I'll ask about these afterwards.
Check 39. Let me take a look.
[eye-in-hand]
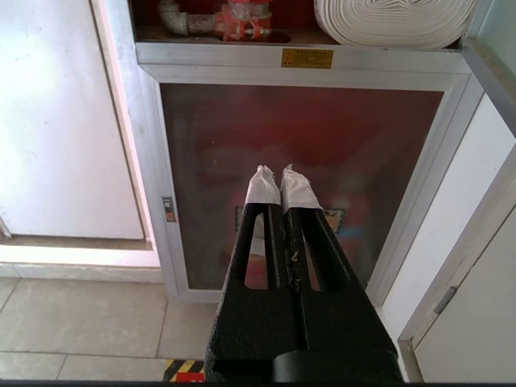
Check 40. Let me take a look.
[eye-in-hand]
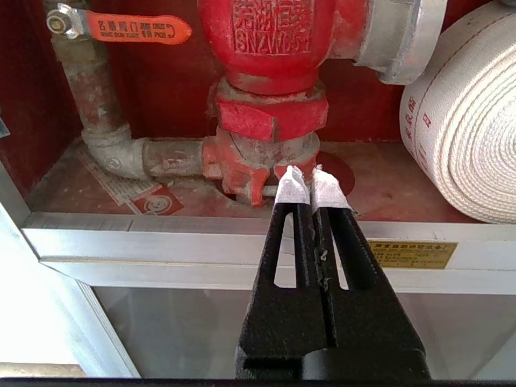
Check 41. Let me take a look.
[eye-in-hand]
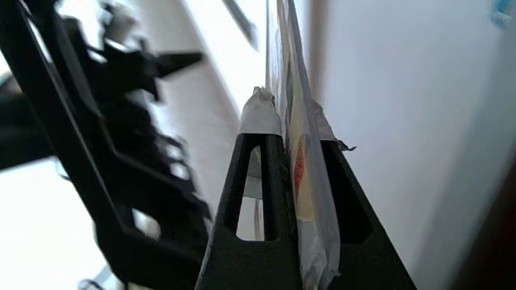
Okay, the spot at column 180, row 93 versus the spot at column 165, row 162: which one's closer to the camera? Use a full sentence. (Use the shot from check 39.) The spot at column 180, row 93 is closer to the camera.
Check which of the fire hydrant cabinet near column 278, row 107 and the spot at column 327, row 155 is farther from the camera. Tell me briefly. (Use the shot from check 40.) The spot at column 327, row 155.
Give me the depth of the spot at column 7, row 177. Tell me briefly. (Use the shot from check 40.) It's roughly 27.5 centimetres from the lens.
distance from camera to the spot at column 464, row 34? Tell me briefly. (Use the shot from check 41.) Close to 56.2 centimetres.
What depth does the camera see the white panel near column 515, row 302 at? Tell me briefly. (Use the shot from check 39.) I'd estimate 61.8 centimetres.
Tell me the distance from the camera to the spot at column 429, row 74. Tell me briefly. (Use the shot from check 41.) The spot at column 429, row 74 sits about 65.8 centimetres away.
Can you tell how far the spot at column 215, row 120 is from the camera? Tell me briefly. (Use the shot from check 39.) Around 71.8 centimetres.
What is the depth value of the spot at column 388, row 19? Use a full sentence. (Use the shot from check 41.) The camera is 72.0 centimetres from the spot at column 388, row 19.
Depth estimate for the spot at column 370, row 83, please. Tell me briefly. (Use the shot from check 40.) About 34.9 centimetres from the camera.
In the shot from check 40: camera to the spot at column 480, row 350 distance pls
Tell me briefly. Roughly 38.1 centimetres from the viewpoint.
